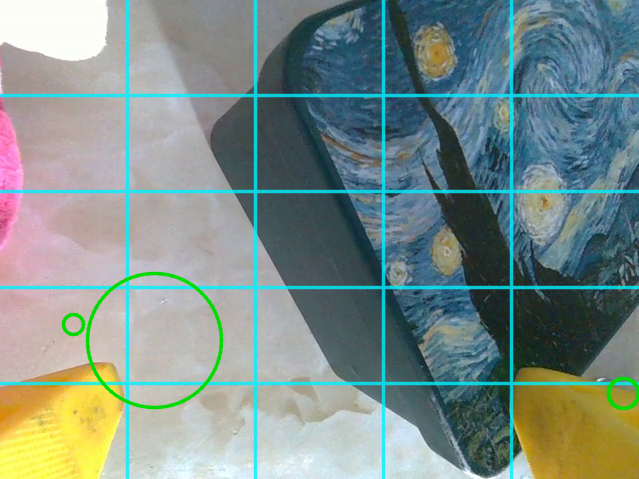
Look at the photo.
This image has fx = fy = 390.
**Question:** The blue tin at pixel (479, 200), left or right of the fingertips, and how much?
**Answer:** right by 42 mm

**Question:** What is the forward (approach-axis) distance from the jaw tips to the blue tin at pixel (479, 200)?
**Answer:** 27 mm

